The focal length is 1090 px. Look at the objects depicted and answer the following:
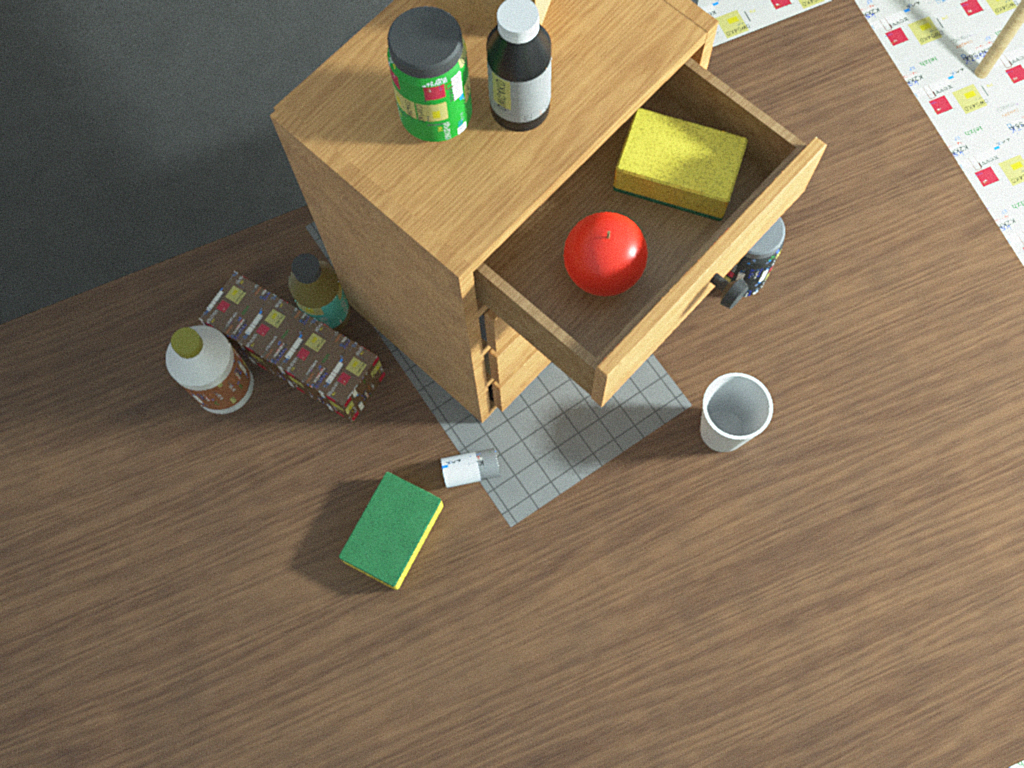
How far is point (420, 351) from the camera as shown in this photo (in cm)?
119.5

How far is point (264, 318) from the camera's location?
1.220 meters

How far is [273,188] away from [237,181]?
79 mm

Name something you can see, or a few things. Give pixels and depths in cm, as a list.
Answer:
- box [295,346]: 120.9 cm

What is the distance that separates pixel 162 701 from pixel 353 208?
1.923ft

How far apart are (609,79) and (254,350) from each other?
52.1 cm

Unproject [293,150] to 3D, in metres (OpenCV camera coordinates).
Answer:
(-0.187, -0.200, 0.934)

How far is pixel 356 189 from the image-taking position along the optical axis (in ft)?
2.889

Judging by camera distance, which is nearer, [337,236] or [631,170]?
[631,170]

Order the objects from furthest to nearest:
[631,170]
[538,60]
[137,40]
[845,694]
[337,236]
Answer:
[137,40]
[845,694]
[337,236]
[631,170]
[538,60]

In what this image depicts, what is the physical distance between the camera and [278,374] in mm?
1248

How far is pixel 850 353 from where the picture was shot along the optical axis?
126.6 centimetres

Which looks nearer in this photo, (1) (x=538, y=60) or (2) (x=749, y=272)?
(1) (x=538, y=60)

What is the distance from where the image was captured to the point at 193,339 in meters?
1.128

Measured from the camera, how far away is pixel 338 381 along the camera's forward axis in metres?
1.195

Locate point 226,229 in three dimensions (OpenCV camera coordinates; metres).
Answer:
(-0.510, -0.276, 1.949)

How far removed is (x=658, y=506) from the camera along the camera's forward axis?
3.983 ft

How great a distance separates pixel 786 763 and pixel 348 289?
691 mm
